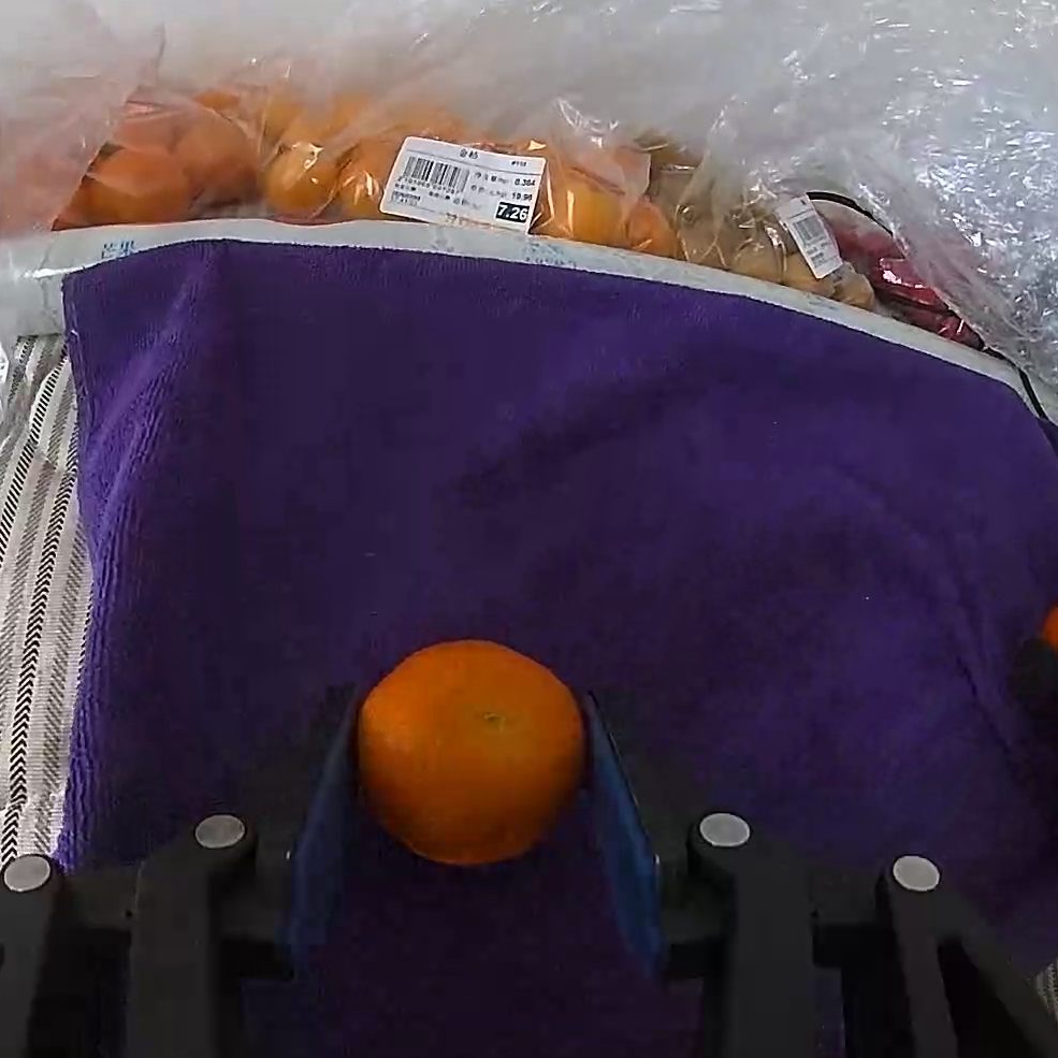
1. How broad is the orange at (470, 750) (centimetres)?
About 3.8 cm, judging by the image.
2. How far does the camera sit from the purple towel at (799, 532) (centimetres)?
18.0 cm, roughly.
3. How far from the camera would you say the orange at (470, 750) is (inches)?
4.0 in.
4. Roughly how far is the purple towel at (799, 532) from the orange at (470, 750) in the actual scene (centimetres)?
Around 13.1 cm.
